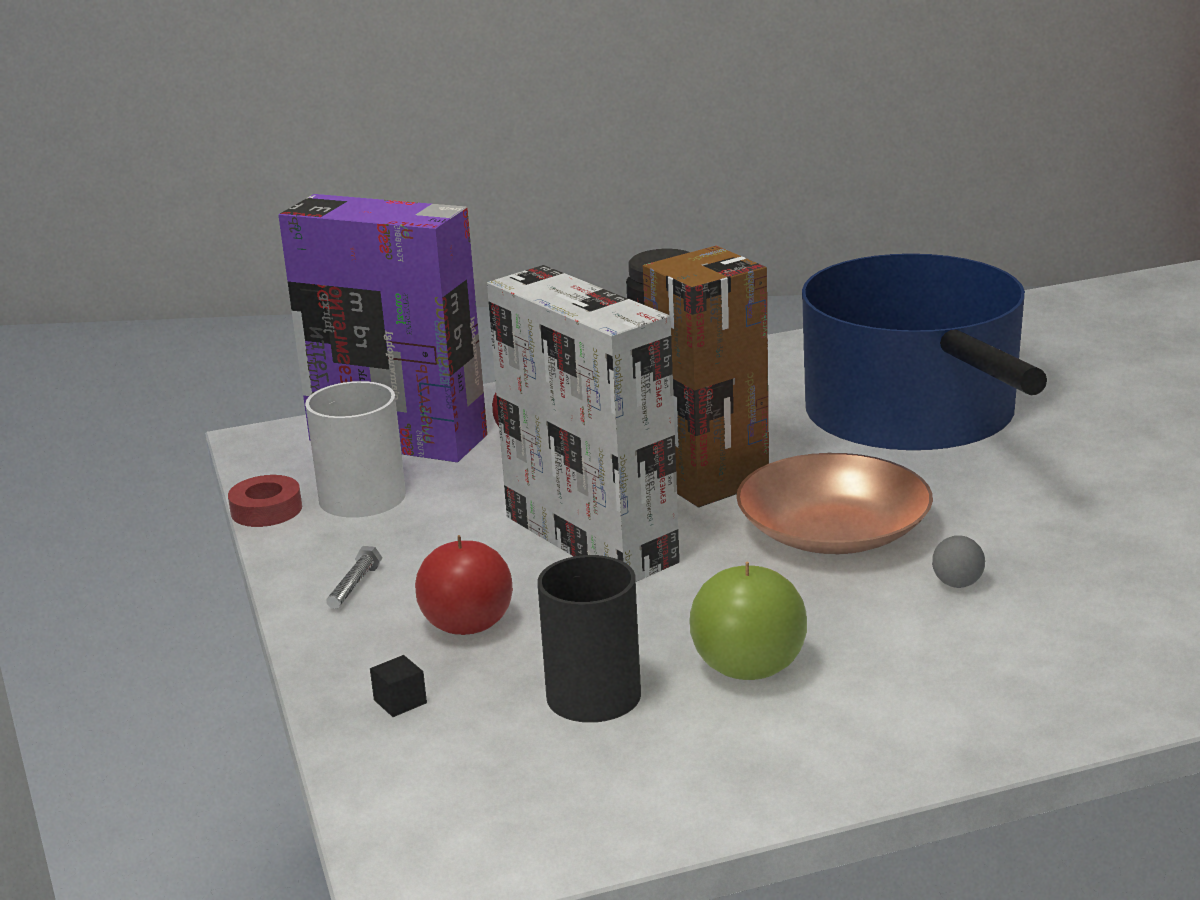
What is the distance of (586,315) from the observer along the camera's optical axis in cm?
130.7

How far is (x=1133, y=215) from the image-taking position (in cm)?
386.8

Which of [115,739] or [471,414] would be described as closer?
[471,414]

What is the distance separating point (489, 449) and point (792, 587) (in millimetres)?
456

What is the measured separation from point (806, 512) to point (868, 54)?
2485mm

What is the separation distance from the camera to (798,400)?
1.66 meters

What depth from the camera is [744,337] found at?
1436mm

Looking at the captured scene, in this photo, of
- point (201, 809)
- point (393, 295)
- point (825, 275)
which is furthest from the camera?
point (201, 809)

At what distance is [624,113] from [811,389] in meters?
2.30

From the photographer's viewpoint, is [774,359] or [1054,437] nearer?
[1054,437]

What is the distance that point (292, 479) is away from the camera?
152.1 cm

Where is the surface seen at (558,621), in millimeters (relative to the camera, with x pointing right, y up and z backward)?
(-28, -115, -1171)

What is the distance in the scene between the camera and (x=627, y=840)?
108.2 cm

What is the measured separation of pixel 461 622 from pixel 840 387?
18.10 inches

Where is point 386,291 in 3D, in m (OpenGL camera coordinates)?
(-0.187, 0.139, -1.528)

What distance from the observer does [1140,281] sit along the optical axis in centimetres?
189.6

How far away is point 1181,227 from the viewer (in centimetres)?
387.7
